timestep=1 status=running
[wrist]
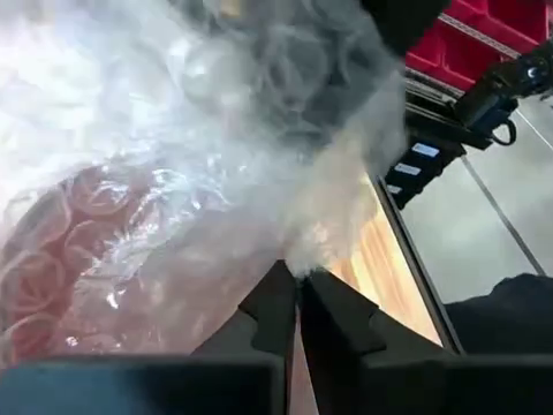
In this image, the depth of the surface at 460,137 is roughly 56.6 cm.
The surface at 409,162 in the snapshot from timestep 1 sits 59.0 cm from the camera.
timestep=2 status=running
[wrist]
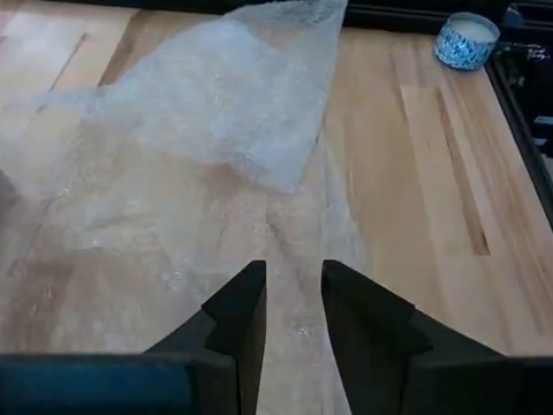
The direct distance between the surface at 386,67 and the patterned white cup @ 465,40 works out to 9.1 cm.
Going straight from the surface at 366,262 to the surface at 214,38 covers 32.1 cm.
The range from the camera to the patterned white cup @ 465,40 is 43.1 cm.
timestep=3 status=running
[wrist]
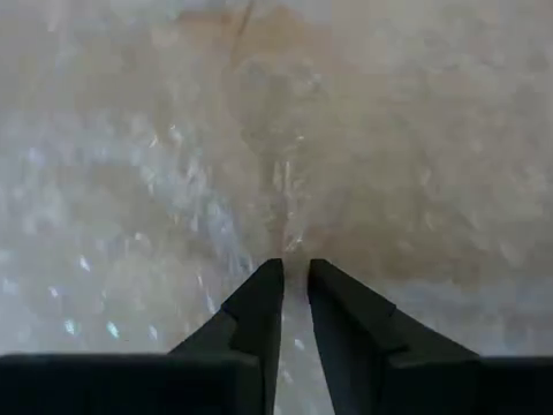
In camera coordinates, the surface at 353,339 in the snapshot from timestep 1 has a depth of 6.3 cm.
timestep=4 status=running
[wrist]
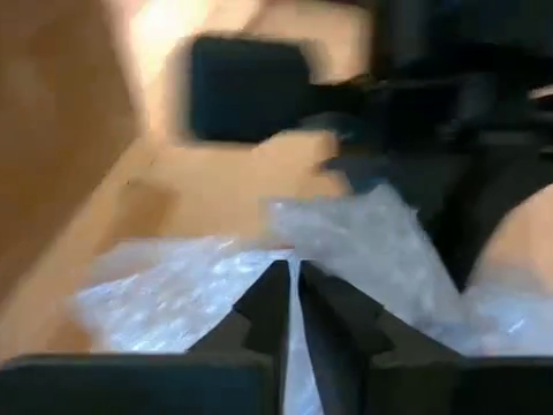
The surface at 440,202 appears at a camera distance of 13.7 cm.
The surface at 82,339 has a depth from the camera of 23.4 cm.
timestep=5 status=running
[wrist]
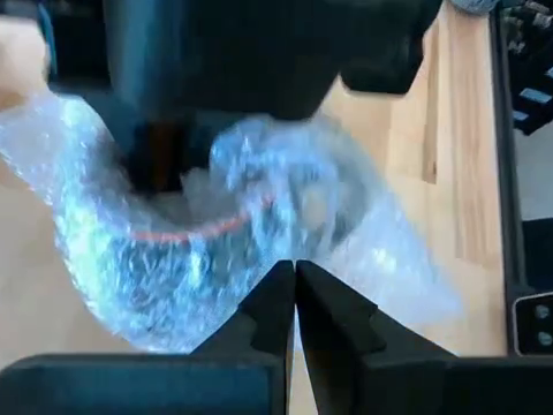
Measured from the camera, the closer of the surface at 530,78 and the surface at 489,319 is the surface at 489,319.
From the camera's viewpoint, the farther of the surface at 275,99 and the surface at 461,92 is the surface at 461,92.
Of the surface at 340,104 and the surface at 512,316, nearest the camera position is the surface at 512,316.
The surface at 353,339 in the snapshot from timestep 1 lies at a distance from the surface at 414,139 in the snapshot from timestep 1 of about 54.3 cm.
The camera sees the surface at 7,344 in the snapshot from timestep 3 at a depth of 12.8 cm.
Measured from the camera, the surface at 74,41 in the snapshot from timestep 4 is 23.0 cm away.
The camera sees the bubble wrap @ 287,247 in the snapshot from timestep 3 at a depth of 12.1 cm.
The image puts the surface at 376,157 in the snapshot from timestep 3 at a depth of 11.8 cm.
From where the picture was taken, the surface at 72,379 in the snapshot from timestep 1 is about 3.4 cm away.
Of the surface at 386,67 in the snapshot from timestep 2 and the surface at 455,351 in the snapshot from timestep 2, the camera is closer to the surface at 455,351 in the snapshot from timestep 2.
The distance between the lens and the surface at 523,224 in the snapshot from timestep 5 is 33.4 cm.
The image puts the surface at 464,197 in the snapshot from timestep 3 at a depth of 11.8 cm.
